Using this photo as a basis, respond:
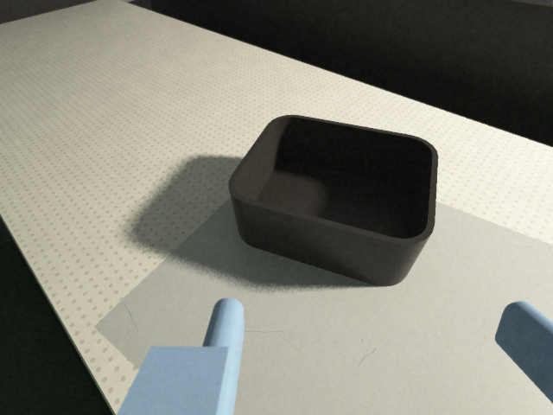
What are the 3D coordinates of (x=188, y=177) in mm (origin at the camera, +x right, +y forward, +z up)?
(-134, 455, 46)

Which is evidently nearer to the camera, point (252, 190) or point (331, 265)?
point (331, 265)

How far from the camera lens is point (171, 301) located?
12.70 inches

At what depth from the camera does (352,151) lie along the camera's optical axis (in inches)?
16.34

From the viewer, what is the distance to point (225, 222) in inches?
15.48

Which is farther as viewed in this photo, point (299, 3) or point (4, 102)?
point (299, 3)

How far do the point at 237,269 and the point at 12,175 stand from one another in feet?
1.362

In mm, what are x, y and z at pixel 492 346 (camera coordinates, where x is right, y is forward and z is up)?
(205, 281, -131)

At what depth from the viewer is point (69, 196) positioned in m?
0.437

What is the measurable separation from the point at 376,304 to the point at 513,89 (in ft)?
1.912

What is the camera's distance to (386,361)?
27.6 cm

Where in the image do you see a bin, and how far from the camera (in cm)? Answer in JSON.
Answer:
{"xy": [340, 191], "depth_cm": 41.9}

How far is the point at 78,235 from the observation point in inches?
15.27

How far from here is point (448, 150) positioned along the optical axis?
47.5 centimetres

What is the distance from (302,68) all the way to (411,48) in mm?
256

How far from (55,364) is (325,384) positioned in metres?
0.908

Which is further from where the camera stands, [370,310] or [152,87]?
[152,87]

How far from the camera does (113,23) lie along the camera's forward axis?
96.0 cm
